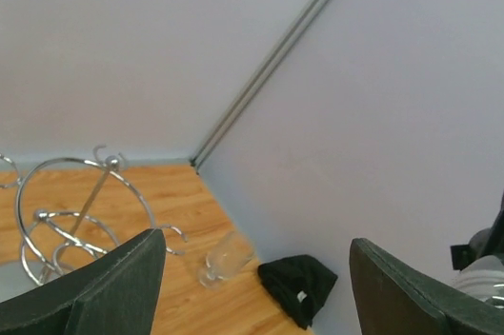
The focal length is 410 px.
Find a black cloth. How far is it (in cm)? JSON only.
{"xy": [298, 281], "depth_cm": 89.1}
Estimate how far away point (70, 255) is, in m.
0.667
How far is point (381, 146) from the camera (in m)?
0.865
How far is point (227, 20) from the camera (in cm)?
80.2
